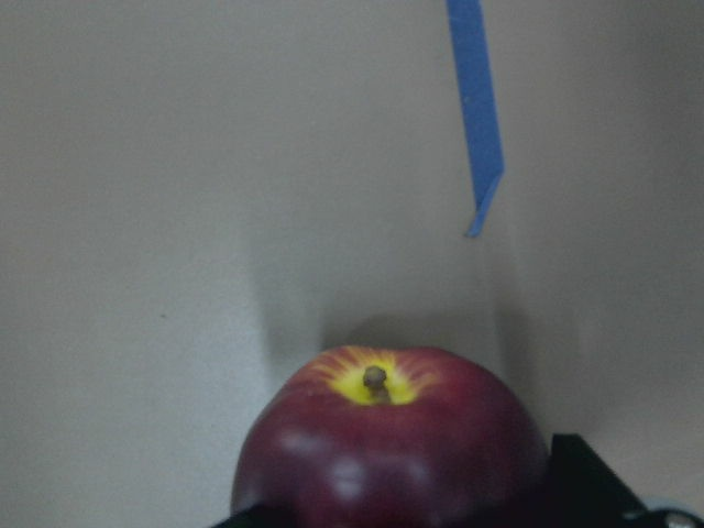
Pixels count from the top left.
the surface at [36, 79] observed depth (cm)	17.9
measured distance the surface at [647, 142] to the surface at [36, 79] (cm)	20.0
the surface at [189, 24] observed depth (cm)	16.7
